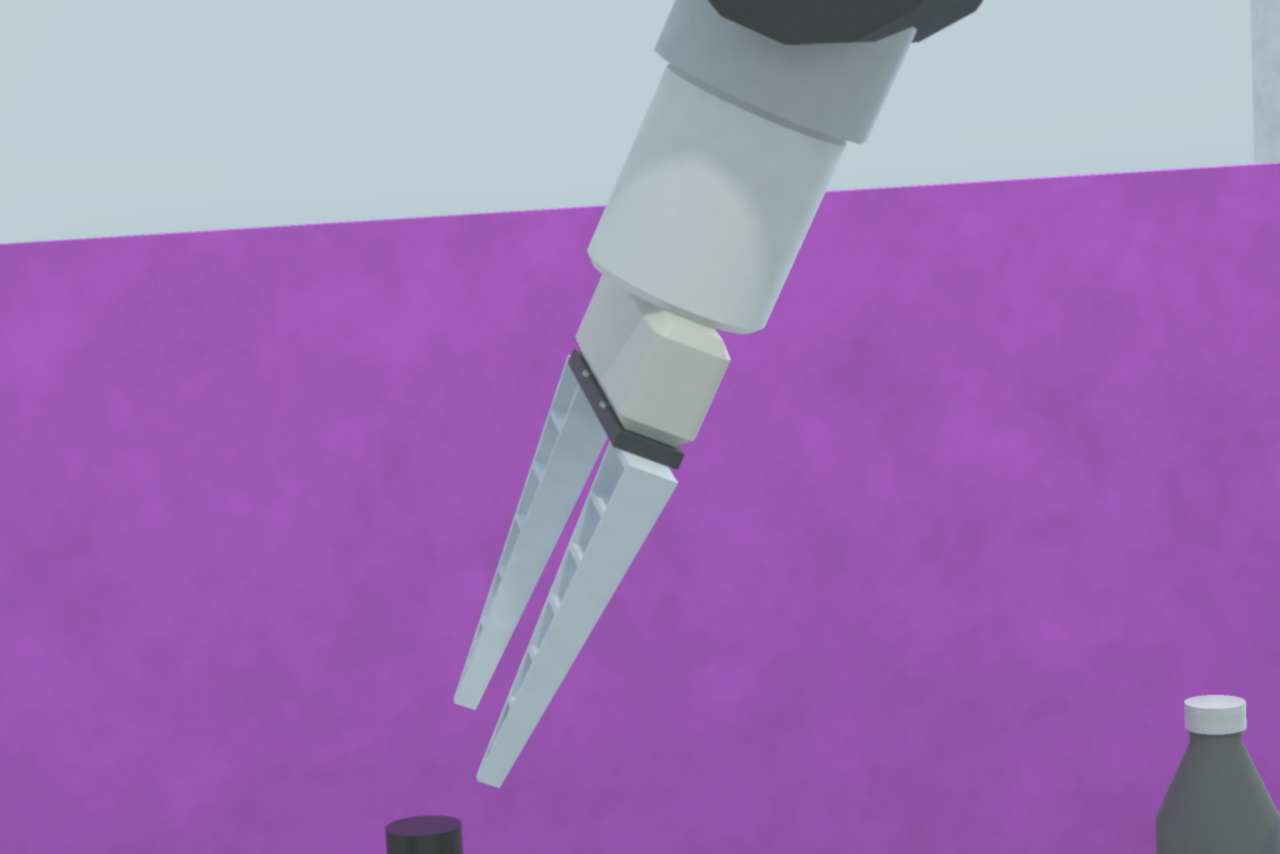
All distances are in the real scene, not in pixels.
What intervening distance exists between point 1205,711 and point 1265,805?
5.5 cm

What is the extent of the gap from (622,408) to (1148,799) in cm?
91.9

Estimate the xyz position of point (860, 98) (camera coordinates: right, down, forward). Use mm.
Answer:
(69, -102, 854)

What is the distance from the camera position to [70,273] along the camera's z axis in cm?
146.2

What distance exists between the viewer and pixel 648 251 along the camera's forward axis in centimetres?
86.3

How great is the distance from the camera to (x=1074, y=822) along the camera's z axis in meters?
1.67

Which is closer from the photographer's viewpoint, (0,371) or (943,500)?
(0,371)

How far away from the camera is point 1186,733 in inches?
66.52

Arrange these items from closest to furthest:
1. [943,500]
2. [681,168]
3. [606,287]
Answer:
1. [681,168]
2. [606,287]
3. [943,500]

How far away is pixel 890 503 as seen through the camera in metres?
1.61

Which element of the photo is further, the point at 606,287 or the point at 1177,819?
the point at 1177,819

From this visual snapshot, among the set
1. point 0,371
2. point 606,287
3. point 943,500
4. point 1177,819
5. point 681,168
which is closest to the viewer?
point 681,168

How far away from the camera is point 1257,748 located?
5.595 ft

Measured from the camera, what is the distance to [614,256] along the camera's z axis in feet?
2.85

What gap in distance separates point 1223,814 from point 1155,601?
1.138 ft

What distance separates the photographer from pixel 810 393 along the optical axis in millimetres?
1593

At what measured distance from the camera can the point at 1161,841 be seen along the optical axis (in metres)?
1.36

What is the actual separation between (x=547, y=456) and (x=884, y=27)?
217 millimetres

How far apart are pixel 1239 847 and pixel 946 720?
324 millimetres

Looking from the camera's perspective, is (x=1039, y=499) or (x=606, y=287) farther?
(x=1039, y=499)

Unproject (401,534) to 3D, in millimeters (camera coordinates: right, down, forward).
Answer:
(-133, 60, 1530)

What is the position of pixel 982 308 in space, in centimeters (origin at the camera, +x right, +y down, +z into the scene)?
(20.3, -7.0, 162.0)

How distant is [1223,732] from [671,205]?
0.60m
